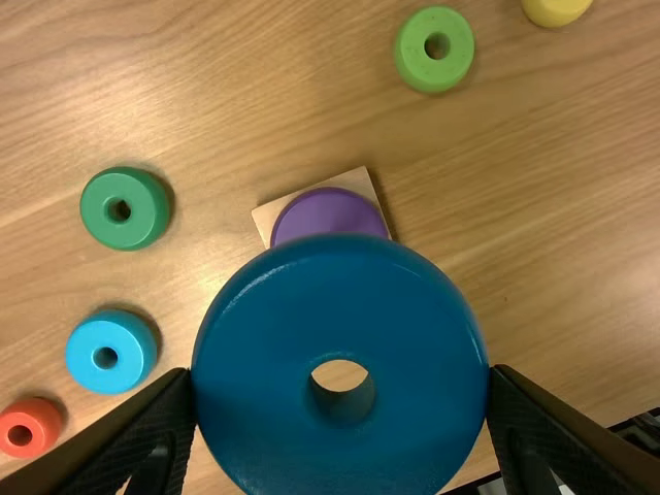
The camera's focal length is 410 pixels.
In terms of distance to the camera, between the surface at x=505, y=466 and the surface at x=242, y=137 the larger belongs to the surface at x=242, y=137.
Given the surface at x=182, y=24 and the surface at x=497, y=436, the farther one from the lens is the surface at x=182, y=24.
In this image, the depth of the surface at x=485, y=56 is roughly 282 mm.
The depth of the surface at x=517, y=209 is 302 mm.
Relative to the camera, the surface at x=86, y=209 sits at a depth of 271 mm.
Measured point to point, the surface at x=505, y=466 and the surface at x=242, y=137 are 261 mm apart.
